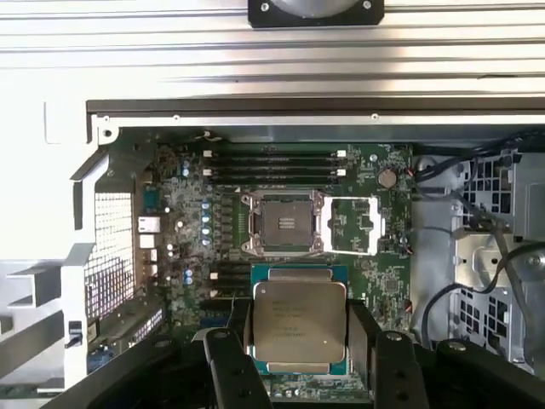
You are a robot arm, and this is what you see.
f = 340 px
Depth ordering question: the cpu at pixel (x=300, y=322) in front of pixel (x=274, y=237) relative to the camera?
Yes.
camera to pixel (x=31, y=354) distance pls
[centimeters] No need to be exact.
Around 35 centimeters.
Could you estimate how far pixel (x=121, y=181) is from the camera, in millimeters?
Around 318 millimeters.
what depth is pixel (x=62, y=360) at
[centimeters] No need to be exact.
Around 42 centimeters.
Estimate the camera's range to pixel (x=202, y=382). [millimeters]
Around 105 millimeters.
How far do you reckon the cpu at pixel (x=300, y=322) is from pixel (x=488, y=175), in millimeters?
Around 296 millimeters.
